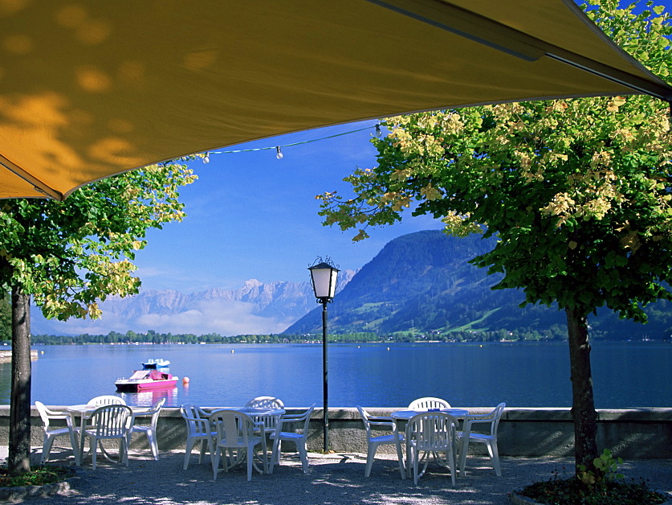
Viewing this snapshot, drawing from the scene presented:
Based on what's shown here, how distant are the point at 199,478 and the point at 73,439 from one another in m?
2.23

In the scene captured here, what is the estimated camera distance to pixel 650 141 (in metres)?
5.19

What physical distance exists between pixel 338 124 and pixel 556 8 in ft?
2.67

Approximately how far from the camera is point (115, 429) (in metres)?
9.00

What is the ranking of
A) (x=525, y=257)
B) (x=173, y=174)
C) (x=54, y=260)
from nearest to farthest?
(x=525, y=257), (x=54, y=260), (x=173, y=174)

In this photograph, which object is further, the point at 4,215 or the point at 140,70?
the point at 4,215

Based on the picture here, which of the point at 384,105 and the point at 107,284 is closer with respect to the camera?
the point at 384,105

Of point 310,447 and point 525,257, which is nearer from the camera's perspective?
point 525,257

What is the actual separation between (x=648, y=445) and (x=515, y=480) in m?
2.56

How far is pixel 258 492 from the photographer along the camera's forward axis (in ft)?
24.7

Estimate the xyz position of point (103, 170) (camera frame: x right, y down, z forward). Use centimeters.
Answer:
(-92, -32, 245)

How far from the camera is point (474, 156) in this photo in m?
6.39

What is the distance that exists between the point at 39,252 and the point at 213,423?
3.33 meters

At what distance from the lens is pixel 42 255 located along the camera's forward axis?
7147 mm

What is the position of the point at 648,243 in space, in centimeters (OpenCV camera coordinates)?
(292, -9, 603)

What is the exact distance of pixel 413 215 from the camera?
23.4ft

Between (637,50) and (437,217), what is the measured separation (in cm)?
248

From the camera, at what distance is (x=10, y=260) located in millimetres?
6818

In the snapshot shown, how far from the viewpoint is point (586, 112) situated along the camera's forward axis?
570 cm

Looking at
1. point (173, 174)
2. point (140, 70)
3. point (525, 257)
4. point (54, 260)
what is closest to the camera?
point (140, 70)

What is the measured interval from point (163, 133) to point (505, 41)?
4.06 ft

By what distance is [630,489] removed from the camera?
21.3ft

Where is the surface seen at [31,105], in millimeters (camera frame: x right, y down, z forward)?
(-958, -461, 1953)
